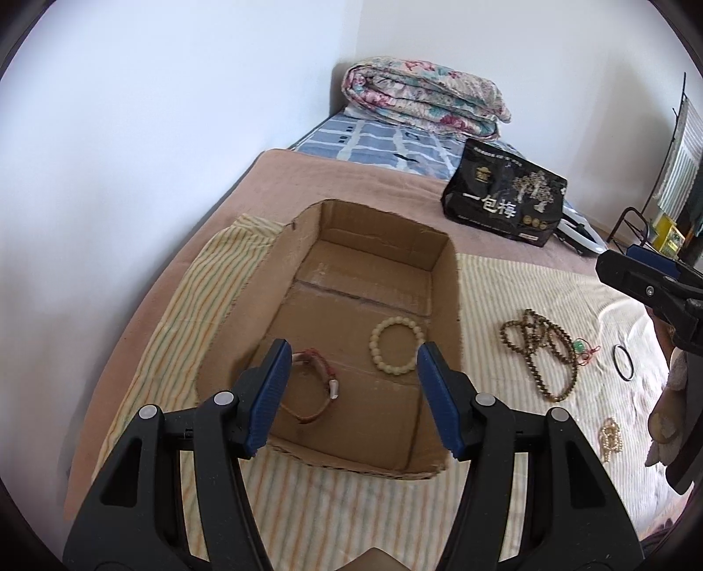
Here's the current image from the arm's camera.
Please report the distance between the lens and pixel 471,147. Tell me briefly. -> Measured from the camera, pixel 471,147 is 0.386 m away.
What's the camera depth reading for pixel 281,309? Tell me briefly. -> The distance between the lens and pixel 281,309 is 0.266 m.
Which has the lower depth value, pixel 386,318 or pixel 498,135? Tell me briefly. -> Between pixel 386,318 and pixel 498,135, the one that comes first in depth is pixel 386,318.
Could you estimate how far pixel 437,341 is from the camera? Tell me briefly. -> In camera coordinates, pixel 437,341 has a depth of 0.239 m.
